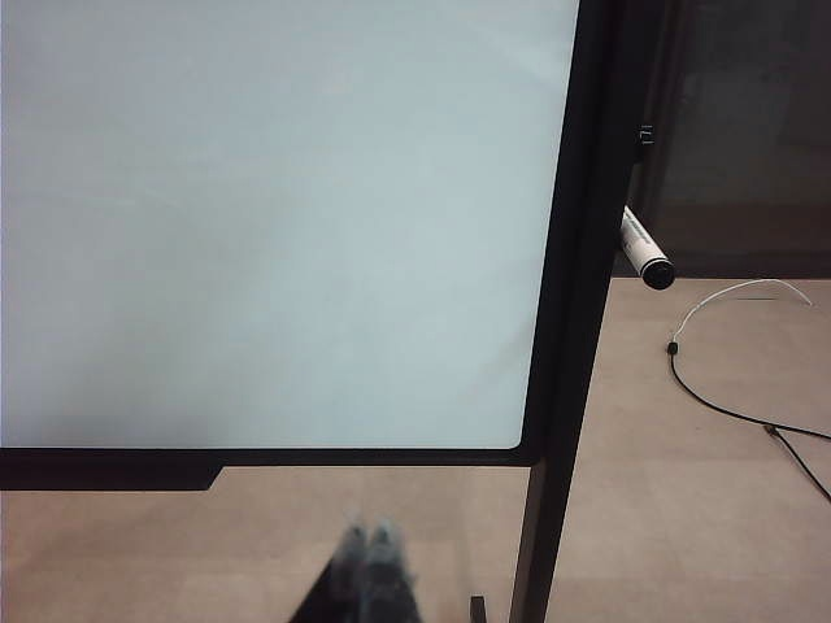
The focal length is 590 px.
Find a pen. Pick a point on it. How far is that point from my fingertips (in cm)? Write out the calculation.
Where the fingertips would meet: at (367, 539), depth ≈ 9.6 cm
Pen: at (643, 251), depth ≈ 33.0 cm
Ahead = object depth - fingertip depth = 33.0 - 9.6 = 23.4 cm
Right of the fingertips ≈ 13.2 cm
Down from the fingertips ≈ -7.0 cm
Distance = sqrt(ahead^2 + right^2 + down^2) = sqrt(23.4^2 + 13.2^2 + (-7.0)^2) = 27.8 cm
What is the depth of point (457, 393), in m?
0.408
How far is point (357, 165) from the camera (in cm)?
32.7
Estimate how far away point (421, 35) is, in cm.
29.3
